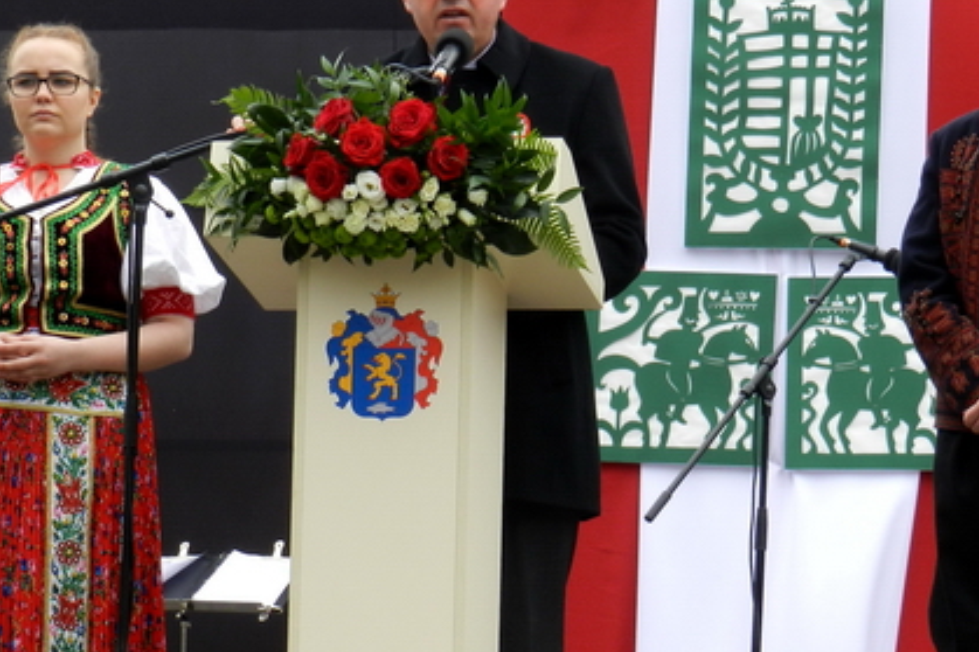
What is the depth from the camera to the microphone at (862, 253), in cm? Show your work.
Opposite edges: (823, 237), (897, 270)
Actual size parallel to the image plane ≈ 14.3 cm
Size in the image = √((897 - 823)² + (270 - 237)²) = 81 px
Focal length ≈ 4950 px
Depth = focal length × actual size / size in the image = 4950 × 14.3 / 81 = 873.9 cm
